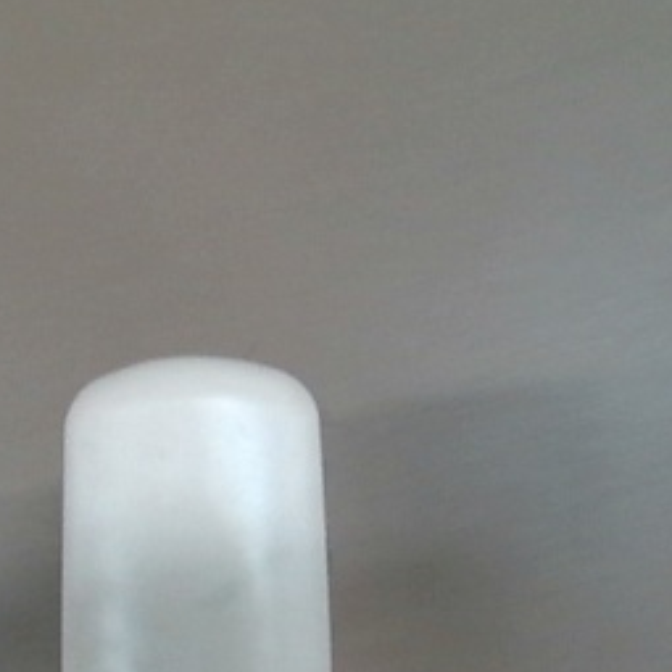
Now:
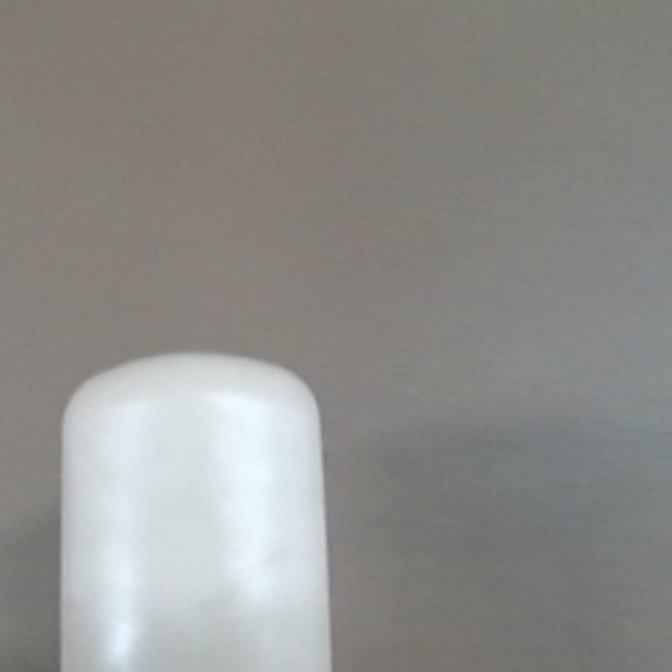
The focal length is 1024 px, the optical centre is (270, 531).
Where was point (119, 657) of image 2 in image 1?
moved
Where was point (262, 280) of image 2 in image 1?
out of view
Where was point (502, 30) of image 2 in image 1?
[106, 179]
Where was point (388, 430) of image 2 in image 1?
out of view
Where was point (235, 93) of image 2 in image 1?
out of view
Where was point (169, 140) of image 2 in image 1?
out of view
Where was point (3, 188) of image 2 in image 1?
out of view
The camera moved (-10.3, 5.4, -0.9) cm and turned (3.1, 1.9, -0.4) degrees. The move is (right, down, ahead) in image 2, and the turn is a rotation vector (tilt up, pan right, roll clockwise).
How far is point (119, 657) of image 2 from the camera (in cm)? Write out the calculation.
Same point in image 1: it moved, so can't triangulate
Depth ≈ 14.1 cm
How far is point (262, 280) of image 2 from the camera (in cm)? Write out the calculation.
Same point in image 1: out of view, so can't triangulate
Depth ≈ 25.4 cm
